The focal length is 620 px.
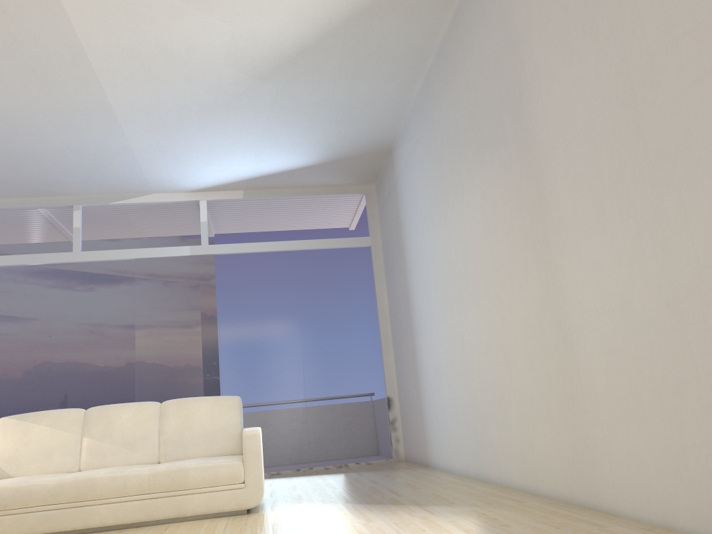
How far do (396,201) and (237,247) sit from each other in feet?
7.15

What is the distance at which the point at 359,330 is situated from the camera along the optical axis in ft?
25.8

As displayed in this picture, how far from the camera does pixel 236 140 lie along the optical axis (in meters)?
6.66

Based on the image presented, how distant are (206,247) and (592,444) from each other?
5724mm

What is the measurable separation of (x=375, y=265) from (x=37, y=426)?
4464mm

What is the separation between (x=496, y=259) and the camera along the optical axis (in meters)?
4.27

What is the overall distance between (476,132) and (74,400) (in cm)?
1046

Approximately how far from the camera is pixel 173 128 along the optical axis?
6.27 meters

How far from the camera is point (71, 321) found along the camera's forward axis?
1230 cm

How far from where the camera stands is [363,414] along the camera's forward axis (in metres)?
7.61

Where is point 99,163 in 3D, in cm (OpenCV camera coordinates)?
(-287, -115, 688)

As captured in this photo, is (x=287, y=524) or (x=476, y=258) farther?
(x=476, y=258)

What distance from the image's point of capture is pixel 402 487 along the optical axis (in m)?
4.86

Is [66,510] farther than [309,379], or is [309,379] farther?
[309,379]

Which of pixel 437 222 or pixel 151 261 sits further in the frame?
pixel 151 261

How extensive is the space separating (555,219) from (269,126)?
12.5 ft

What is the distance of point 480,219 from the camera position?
14.8ft

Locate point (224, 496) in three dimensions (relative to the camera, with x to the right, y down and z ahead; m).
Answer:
(-0.90, 1.57, 4.22)

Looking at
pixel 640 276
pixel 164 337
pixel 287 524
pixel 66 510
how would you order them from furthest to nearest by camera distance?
pixel 164 337
pixel 66 510
pixel 287 524
pixel 640 276

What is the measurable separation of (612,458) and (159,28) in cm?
424

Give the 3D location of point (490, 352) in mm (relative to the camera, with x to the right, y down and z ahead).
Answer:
(977, 619, 4478)

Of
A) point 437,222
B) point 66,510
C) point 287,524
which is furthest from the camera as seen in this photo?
point 437,222

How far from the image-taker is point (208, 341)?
7.56m
